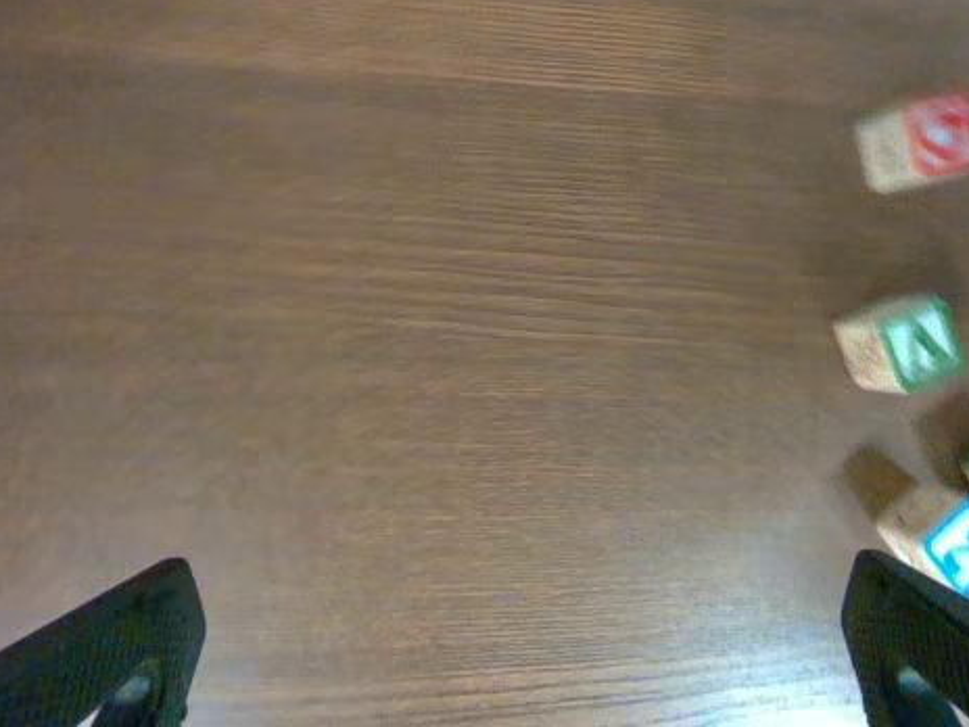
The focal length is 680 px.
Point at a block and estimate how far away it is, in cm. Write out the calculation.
Pixel: (905, 358)
Edges: (885, 301), (916, 392)
Span in pixels = √((916 - 885)² + (392 - 301)²) = 96 px
True span ≈ 4.0 cm
Depth = focal length × true span / span in pixels = 680 × 4.0 / 96 = 28.3 cm
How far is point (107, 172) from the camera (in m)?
0.262
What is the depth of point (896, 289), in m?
0.298
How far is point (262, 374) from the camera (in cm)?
26.9
